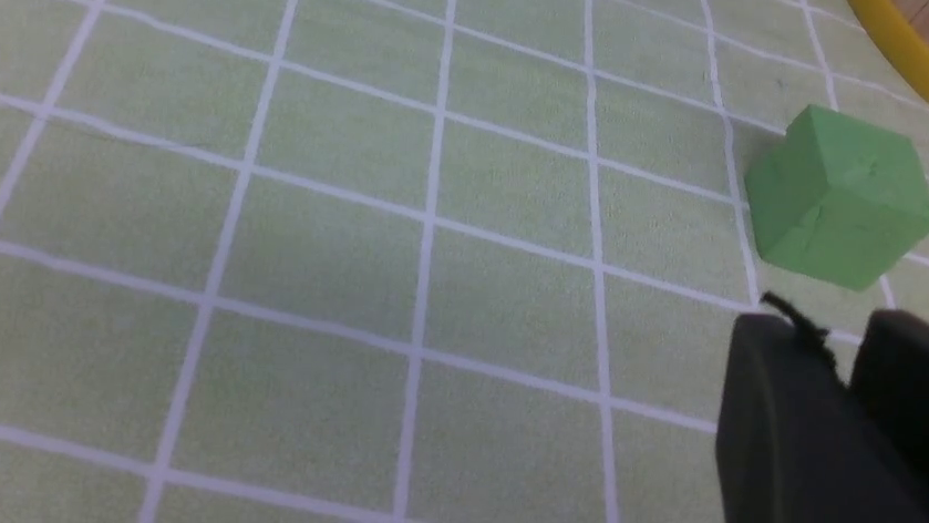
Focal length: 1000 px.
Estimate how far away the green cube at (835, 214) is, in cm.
29.6
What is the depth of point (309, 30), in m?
0.287
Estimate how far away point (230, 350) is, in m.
0.214
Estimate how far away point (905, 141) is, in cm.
29.7
